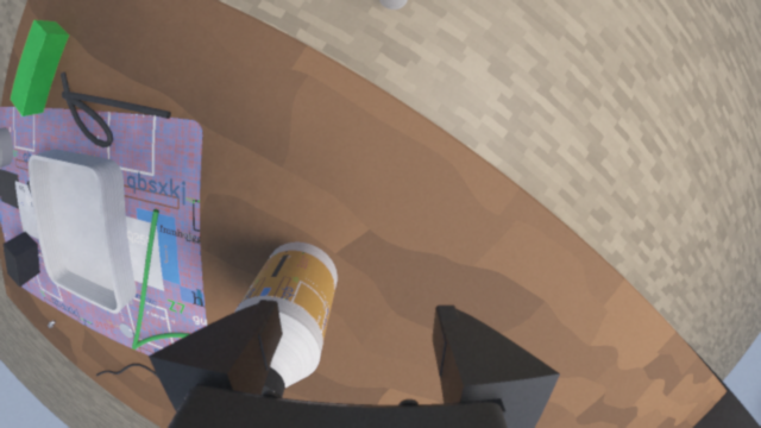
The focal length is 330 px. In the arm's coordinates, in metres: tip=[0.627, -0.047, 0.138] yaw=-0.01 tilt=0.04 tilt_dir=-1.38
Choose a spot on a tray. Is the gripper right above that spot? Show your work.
Tray: pixel (81, 226)
Going straight down, the gripper lands at: (367, 215)
Gap right in the picture ~ -0.309 m
Gap up in the picture ~ -0.014 m
Picture right, in the arm's axes = (cos(yaw), sin(yaw)) = (cos(-0.01), sin(-0.01)) = (1.000, -0.010)
Picture up, in the arm's axes = (-sin(yaw), cos(yaw)) = (0.010, 1.000)
Move = gap right * picture right + gap up * picture up = -0.309 * (1.000, -0.010) + (-0.014) * (0.010, 1.000) = (-0.309, -0.011) m
Target = tip + move = (0.627, -0.047) + (-0.309, -0.011) = (0.318, -0.058) m
Length of the move = sqrt((-0.309)**2 + (-0.011)**2) = 0.309 m
Lined up (within 0.02 m)? 0.309 >= 0.02, so no
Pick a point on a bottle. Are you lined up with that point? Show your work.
Bottle: pixel (300, 307)
Going straight down, the gripper lands at: (367, 215)
Gap right in the picture ~ -0.037 m
Gap up in the picture ~ -0.029 m
Picture right, in the arm's axes = (cos(yaw), sin(yaw)) = (cos(-0.01), sin(-0.01)) = (1.000, -0.010)
Picture up, in the arm's axes = (-sin(yaw), cos(yaw)) = (0.010, 1.000)
Move = gap right * picture right + gap up * picture up = -0.037 * (1.000, -0.010) + (-0.029) * (0.010, 1.000) = (-0.037, -0.029) m
Target = tip + move = (0.627, -0.047) + (-0.037, -0.029) = (0.590, -0.076) m
Length of the move = sqrt((-0.037)**2 + (-0.029)**2) = 0.047 m
Lined up (within 0.02 m)? 0.047 >= 0.02, so no
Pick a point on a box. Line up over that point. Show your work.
Box: pixel (45, 70)
Going straight down, the gripper lands at: (367, 215)
Gap right in the picture ~ -0.323 m
Gap up in the picture ~ 0.155 m
Picture right, in the arm's axes = (cos(yaw), sin(yaw)) = (cos(-0.01), sin(-0.01)) = (1.000, -0.010)
Picture up, in the arm's axes = (-sin(yaw), cos(yaw)) = (0.010, 1.000)
Move = gap right * picture right + gap up * picture up = -0.323 * (1.000, -0.010) + 0.155 * (0.010, 1.000) = (-0.321, 0.158) m
Target = tip + move = (0.627, -0.047) + (-0.321, 0.158) = (0.306, 0.111) m
Length of the move = sqrt((-0.321)**2 + 0.158**2) = 0.358 m
Already lined up (within 0.02 m)? 0.358 >= 0.02, so no
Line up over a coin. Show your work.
Coin: pixel (126, 329)
Going straight down, the gripper lands at: (367, 215)
Gap right in the picture ~ -0.293 m
Gap up in the picture ~ -0.147 m
Picture right, in the arm's axes = (cos(yaw), sin(yaw)) = (cos(-0.01), sin(-0.01)) = (1.000, -0.010)
Picture up, in the arm's axes = (-sin(yaw), cos(yaw)) = (0.010, 1.000)
Move = gap right * picture right + gap up * picture up = -0.293 * (1.000, -0.010) + (-0.147) * (0.010, 1.000) = (-0.294, -0.144) m
Target = tip + move = (0.627, -0.047) + (-0.294, -0.144) = (0.333, -0.191) m
Length of the move = sqrt((-0.294)**2 + (-0.144)**2) = 0.327 m
Already lined up (within 0.02 m)? 0.327 >= 0.02, so no
